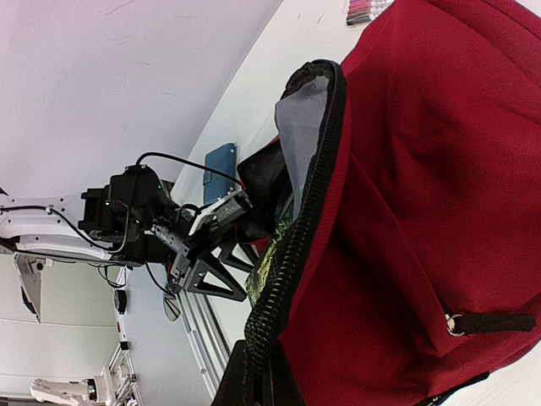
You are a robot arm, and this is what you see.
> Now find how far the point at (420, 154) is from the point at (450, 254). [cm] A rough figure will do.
I'd say 8 centimetres.
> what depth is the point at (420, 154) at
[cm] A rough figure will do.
Somewhere near 20 centimetres.
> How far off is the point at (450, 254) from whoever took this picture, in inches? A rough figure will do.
Depth: 7 inches.
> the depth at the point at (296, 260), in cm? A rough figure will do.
Maybe 9 centimetres.
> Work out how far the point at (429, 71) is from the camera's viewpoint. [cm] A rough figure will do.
Depth: 19 centimetres.
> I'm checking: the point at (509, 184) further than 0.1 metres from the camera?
yes
